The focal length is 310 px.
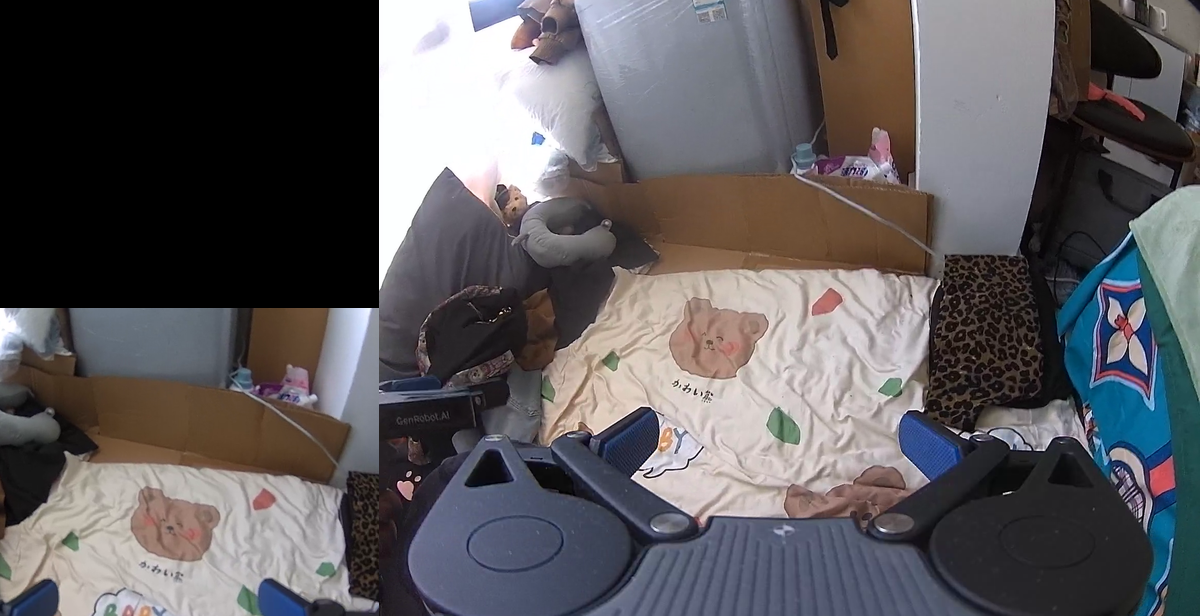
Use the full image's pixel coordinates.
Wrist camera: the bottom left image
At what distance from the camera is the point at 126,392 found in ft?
2.65

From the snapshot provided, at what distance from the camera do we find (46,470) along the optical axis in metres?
0.69

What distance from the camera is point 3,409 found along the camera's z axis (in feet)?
2.52

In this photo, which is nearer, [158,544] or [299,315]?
[158,544]

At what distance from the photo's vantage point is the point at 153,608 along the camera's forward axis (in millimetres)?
503

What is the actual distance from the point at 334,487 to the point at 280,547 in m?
0.33

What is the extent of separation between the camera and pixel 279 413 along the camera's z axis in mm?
731

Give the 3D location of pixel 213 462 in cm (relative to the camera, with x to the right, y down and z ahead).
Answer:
(6.6, 0.1, 85.1)

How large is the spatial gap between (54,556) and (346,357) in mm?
819

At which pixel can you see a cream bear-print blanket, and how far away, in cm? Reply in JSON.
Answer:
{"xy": [202, 507], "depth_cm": 70.0}

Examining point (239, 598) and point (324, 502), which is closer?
point (239, 598)

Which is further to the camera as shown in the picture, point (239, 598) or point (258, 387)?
point (258, 387)

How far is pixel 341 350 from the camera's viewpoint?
0.71 m

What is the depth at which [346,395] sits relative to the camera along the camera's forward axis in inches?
26.62

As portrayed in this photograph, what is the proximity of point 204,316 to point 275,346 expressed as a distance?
1.044 feet

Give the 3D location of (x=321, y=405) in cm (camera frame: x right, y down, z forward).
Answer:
(39.3, -17.4, 86.0)

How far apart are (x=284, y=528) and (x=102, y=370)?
62.6 centimetres

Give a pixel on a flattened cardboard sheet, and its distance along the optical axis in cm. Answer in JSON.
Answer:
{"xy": [181, 415], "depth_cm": 82.0}

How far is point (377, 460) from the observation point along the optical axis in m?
0.74
